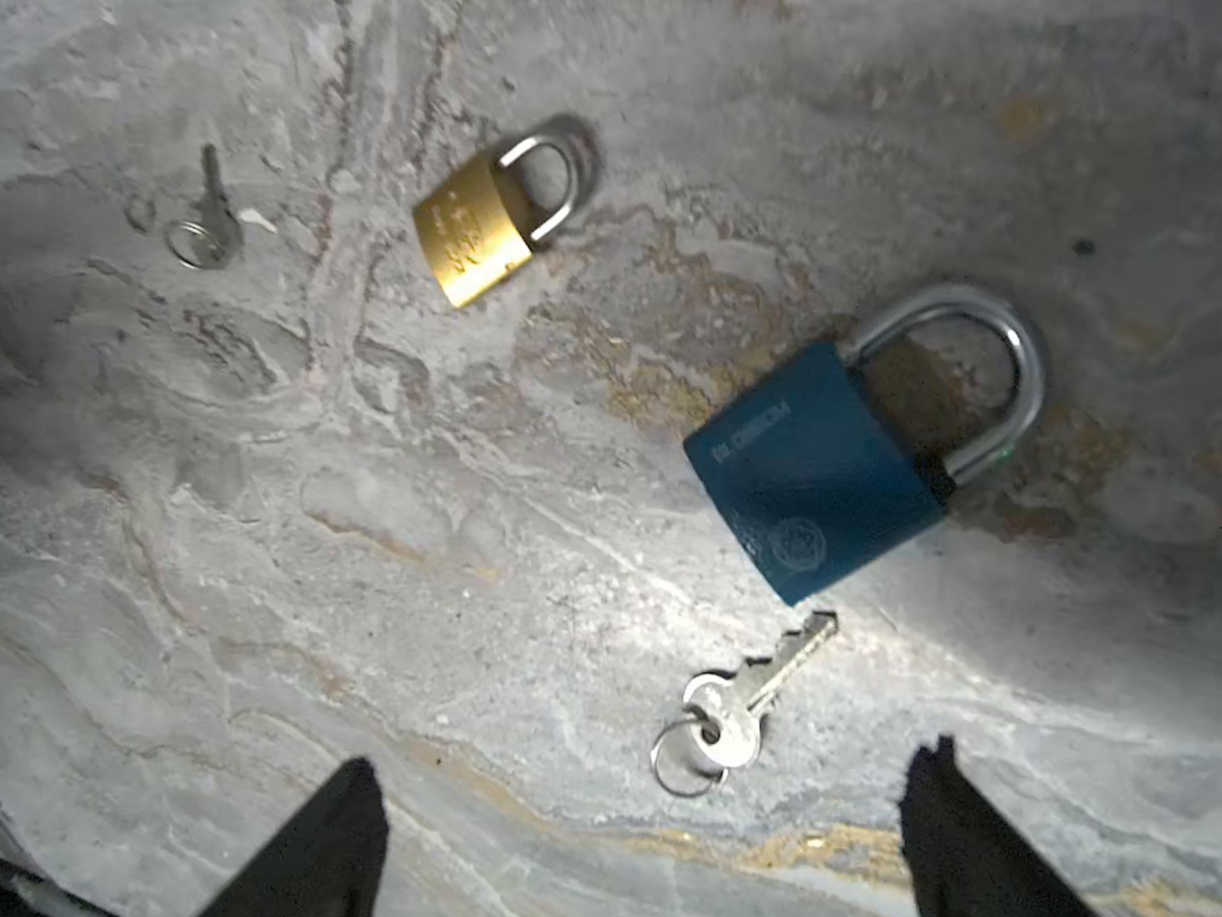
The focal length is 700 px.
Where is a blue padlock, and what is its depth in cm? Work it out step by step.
Position in the image: (815, 483)
Edges: (729, 526), (1034, 331)
Size in pixels = √((1034 − 729)² + (526 − 331)²) = 362 px
Physical size ≈ 6.2 cm
Depth = focal length × physical size ÷ size in pixels = 700 × 6.2 ÷ 362 = 12.0 cm
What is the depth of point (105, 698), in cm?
25.8
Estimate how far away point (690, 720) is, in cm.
16.0
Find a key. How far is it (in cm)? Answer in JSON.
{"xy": [731, 700], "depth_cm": 15.5}
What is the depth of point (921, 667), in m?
0.138
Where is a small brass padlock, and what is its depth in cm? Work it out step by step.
Position in the image: (474, 218)
Edges: (468, 161), (533, 249)
Size in pixels = √((533 − 468)² + (249 − 161)²) = 109 px
Physical size ≈ 2.3 cm
Depth = focal length × physical size ÷ size in pixels = 700 × 2.3 ÷ 109 = 14.8 cm
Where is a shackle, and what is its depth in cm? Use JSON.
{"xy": [941, 300], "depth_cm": 12.3}
